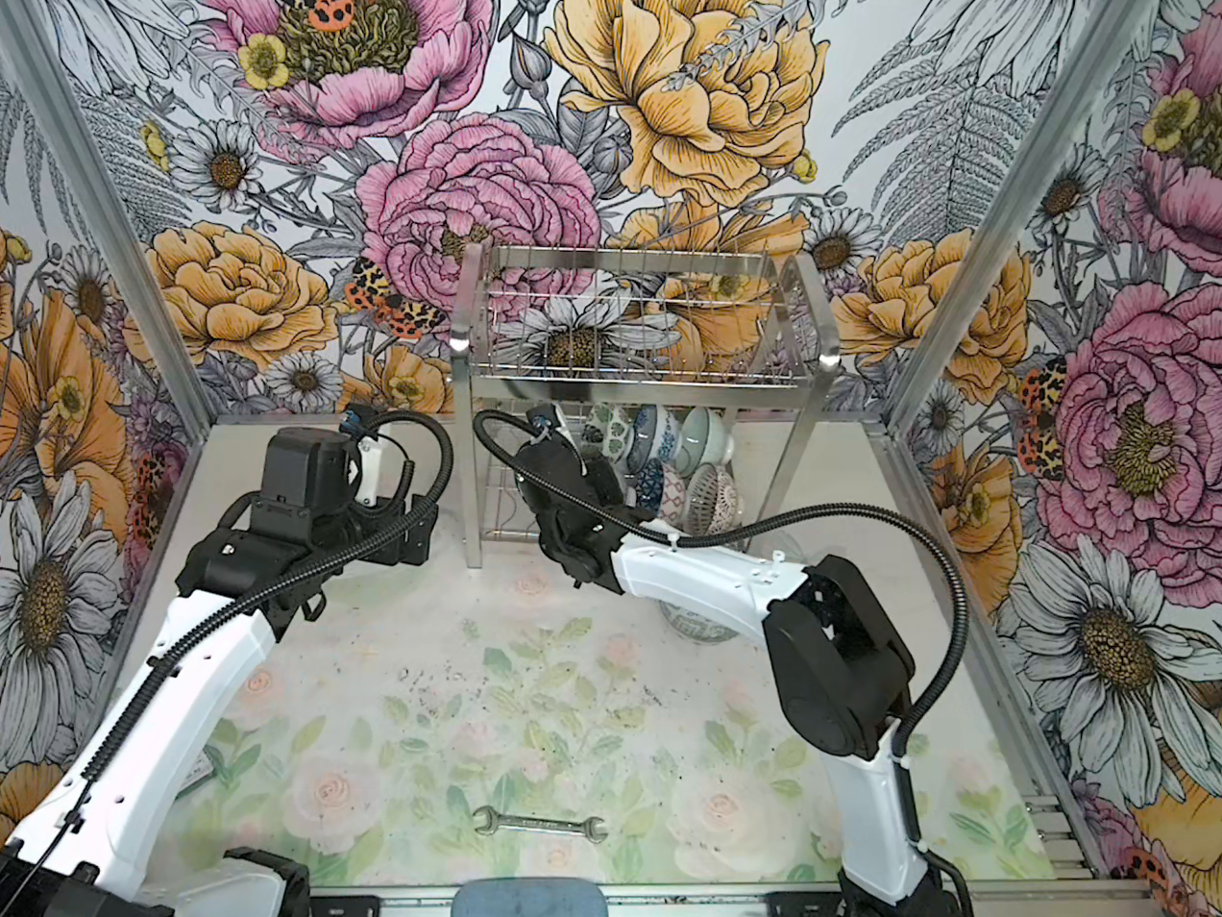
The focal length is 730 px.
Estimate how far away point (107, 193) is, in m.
0.933
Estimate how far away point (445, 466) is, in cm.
58.0
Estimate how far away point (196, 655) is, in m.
0.472
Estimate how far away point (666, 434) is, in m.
1.054
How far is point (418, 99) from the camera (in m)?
0.882
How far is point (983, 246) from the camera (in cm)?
100.8
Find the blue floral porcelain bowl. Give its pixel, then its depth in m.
(668, 428), 1.054 m
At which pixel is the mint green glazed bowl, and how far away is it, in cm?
(704, 437), 105.2 cm
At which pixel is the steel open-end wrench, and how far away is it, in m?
(495, 819), 0.822 m
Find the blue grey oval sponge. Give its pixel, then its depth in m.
(486, 915), 0.745 m
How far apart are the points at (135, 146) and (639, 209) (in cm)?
64.5
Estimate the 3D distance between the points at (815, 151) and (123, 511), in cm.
105.0
